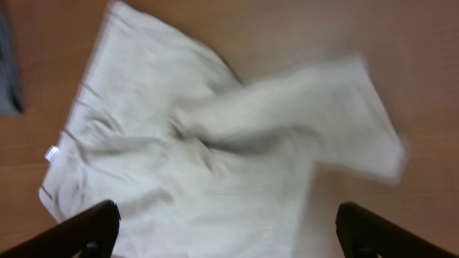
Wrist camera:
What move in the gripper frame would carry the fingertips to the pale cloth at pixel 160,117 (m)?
0.119 left, 0.081 down and 0.303 forward
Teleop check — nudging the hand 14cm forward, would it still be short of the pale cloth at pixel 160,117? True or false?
true
